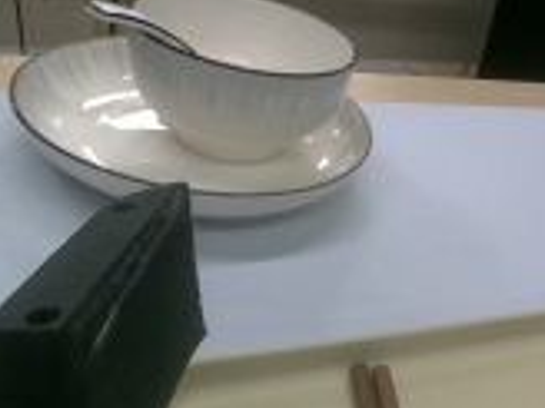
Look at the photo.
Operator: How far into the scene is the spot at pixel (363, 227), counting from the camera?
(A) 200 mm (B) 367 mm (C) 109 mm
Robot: (B) 367 mm
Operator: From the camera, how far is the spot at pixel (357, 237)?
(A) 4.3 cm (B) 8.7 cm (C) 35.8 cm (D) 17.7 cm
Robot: (C) 35.8 cm
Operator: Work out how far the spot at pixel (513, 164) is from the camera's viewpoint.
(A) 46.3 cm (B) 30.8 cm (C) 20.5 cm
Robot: (A) 46.3 cm
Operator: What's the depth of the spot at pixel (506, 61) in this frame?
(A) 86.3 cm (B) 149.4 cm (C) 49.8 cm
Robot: (B) 149.4 cm
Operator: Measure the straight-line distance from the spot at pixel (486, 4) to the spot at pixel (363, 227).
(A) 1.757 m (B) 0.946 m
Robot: (A) 1.757 m
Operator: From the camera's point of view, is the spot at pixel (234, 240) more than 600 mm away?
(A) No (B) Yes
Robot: (A) No
